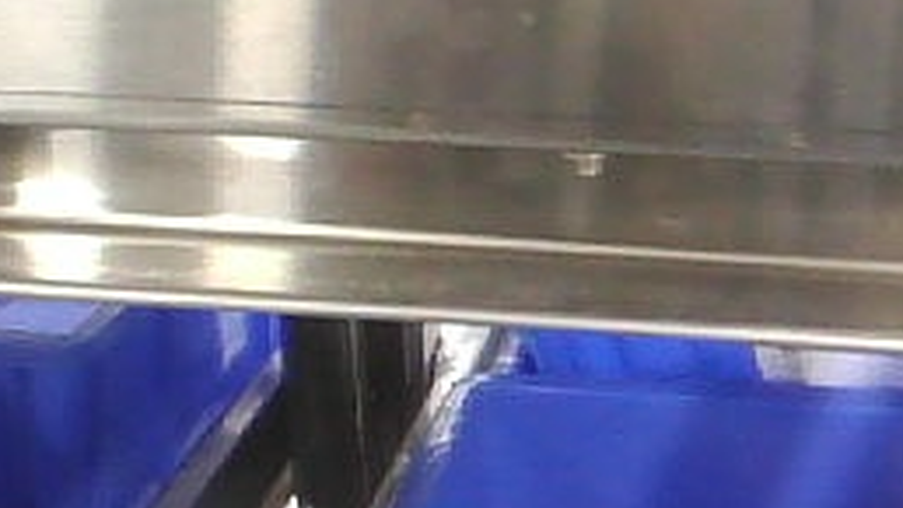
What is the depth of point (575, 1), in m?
0.26
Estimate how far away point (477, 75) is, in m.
0.27
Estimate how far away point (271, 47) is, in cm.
27.0
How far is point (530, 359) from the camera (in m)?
0.94
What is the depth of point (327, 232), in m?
0.31
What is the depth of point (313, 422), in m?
1.29
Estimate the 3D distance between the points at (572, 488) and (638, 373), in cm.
7.1
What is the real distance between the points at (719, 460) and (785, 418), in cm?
4.0
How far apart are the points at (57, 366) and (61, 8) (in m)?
0.72
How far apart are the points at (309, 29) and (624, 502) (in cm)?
66.5
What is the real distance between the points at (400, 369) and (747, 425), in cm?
47.3
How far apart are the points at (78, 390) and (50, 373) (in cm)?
1.9
